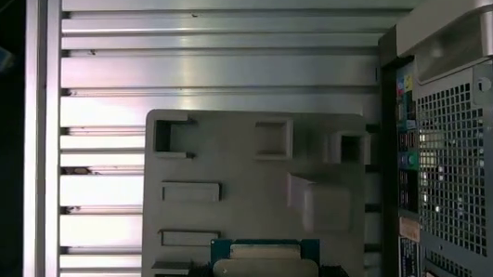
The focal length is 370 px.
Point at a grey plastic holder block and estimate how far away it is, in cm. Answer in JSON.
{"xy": [230, 191], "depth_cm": 36.0}
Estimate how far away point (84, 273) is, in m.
0.365
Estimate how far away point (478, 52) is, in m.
0.222
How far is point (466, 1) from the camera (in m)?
0.217
